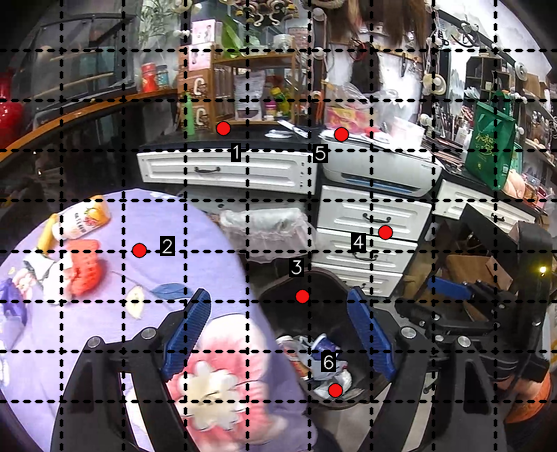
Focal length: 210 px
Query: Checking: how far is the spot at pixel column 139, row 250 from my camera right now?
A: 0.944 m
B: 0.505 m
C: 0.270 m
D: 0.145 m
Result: C
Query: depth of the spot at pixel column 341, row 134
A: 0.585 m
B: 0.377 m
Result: A
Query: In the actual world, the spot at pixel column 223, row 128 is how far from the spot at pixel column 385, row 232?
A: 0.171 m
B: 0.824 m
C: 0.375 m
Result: B
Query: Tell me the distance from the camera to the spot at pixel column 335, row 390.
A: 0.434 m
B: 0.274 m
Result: A
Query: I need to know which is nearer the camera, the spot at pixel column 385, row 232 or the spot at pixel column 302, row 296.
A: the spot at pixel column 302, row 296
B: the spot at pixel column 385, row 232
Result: A
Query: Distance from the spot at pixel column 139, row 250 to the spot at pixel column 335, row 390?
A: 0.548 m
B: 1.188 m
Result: A
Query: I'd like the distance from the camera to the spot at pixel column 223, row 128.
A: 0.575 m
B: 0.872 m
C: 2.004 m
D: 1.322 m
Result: B
